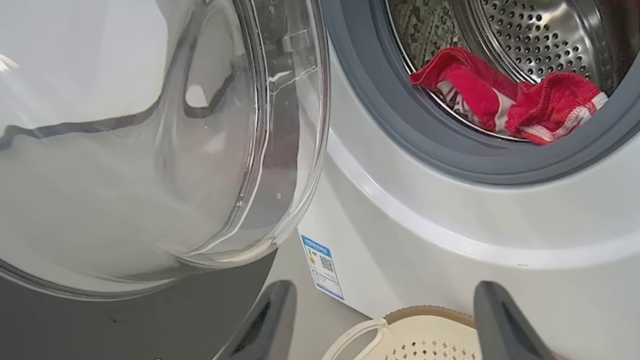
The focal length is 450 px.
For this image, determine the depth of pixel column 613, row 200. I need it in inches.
13.2 in.

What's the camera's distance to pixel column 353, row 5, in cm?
49.5 cm.

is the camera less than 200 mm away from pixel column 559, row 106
Nope.

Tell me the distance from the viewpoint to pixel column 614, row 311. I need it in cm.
35.0 cm.

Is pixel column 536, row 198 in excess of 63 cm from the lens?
Nope.

